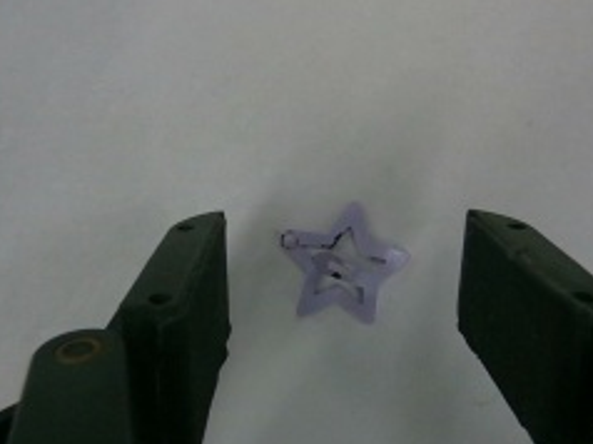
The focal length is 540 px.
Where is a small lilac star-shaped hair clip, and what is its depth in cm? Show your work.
Location: (342, 283)
Edges: (303, 287), (397, 247)
Size in pixels = √((397 - 303)² + (287 - 247)²) = 102 px
True size ≈ 2.5 cm
Depth = focal length · true size / size in pixels = 540 · 2.5 / 102 = 13.2 cm
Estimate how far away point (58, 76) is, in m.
0.126
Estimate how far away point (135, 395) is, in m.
0.070
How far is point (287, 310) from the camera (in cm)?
13.4
